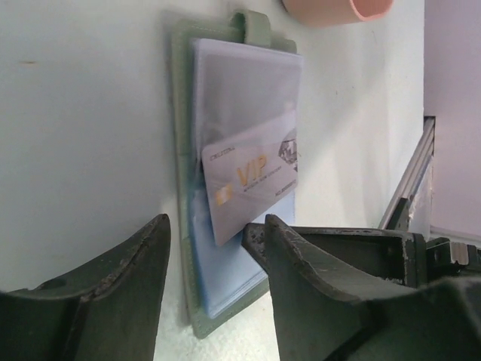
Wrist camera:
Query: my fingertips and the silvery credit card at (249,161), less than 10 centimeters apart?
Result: yep
